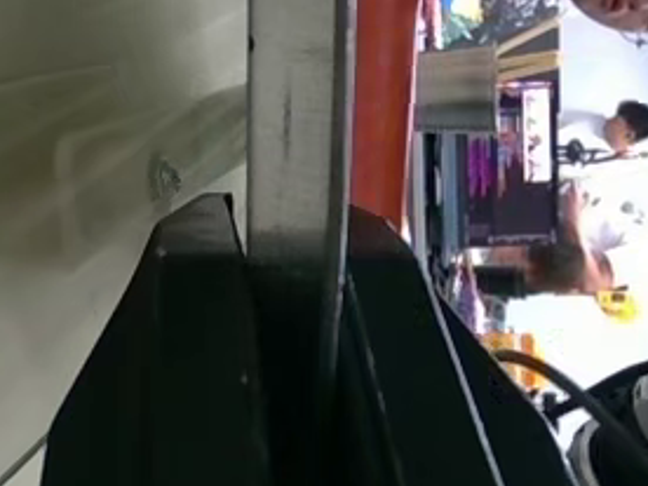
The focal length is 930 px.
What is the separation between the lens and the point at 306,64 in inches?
2.55

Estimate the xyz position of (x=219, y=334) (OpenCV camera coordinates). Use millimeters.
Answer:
(-7, 6, 66)

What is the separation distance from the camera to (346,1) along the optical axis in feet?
0.209

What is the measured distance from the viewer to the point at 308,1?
0.208ft

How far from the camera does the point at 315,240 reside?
0.221 feet

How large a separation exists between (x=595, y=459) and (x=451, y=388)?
331 mm

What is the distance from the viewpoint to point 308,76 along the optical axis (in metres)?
0.065

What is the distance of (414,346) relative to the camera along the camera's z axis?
6.9cm

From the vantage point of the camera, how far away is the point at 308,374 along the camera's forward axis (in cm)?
7.0

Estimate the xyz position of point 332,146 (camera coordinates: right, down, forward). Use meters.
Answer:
(0.000, -0.007, 0.066)

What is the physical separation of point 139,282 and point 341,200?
1.7 cm

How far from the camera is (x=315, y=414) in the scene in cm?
7.1

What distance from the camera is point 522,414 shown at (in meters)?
0.069

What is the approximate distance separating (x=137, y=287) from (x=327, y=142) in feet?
0.063

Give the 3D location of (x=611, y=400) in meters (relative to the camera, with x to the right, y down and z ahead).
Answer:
(0.108, 0.059, 0.380)
